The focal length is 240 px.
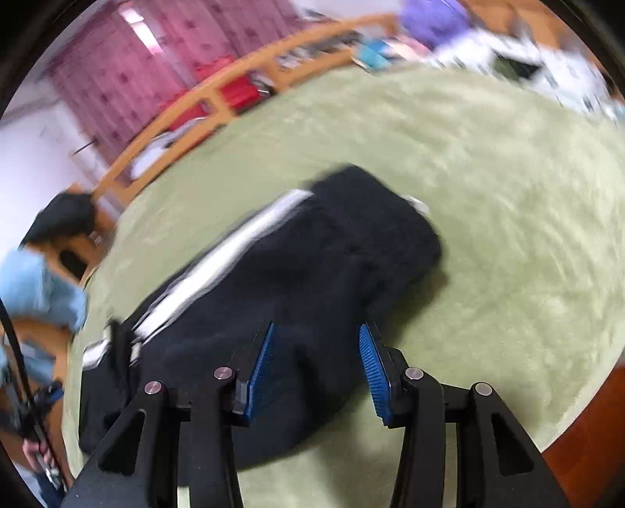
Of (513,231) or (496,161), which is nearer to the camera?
(513,231)

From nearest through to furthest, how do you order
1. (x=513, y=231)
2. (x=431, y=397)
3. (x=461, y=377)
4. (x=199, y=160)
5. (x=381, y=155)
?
1. (x=431, y=397)
2. (x=461, y=377)
3. (x=513, y=231)
4. (x=381, y=155)
5. (x=199, y=160)

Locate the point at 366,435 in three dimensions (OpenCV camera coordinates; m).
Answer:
(0.034, 0.115, 0.133)

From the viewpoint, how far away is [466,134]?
26.4 cm

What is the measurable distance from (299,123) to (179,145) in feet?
2.23

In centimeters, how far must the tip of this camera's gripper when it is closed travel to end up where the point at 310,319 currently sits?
3.4

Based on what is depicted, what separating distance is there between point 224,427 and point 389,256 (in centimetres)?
13.4

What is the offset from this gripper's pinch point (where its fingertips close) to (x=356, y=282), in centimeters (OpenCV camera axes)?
(2.5, -2.6, 2.9)

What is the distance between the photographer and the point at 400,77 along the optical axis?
531 millimetres

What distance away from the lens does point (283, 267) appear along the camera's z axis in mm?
188

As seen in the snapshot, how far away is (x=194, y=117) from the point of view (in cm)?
156.4

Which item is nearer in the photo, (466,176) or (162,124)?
(466,176)

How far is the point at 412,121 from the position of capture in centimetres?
33.6

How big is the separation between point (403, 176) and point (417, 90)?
37.5 cm

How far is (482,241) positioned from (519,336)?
8.9cm

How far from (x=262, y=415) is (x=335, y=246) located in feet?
0.43

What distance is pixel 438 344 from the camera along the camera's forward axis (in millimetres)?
150

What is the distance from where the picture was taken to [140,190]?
0.91m

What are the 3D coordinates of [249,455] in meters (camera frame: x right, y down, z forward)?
(-0.052, 0.144, 0.137)

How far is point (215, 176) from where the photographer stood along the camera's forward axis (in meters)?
0.55

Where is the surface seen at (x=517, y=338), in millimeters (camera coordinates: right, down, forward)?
(142, 51, 122)

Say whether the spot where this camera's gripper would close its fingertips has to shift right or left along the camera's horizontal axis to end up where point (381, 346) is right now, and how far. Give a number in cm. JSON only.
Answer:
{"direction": "right", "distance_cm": 2.5}

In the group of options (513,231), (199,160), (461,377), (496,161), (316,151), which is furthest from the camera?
(199,160)

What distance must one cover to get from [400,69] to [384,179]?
2.316 ft

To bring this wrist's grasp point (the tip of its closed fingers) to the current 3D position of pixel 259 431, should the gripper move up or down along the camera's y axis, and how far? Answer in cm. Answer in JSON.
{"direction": "down", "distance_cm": 8.1}

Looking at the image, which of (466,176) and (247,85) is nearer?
(466,176)

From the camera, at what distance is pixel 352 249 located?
6.50 inches
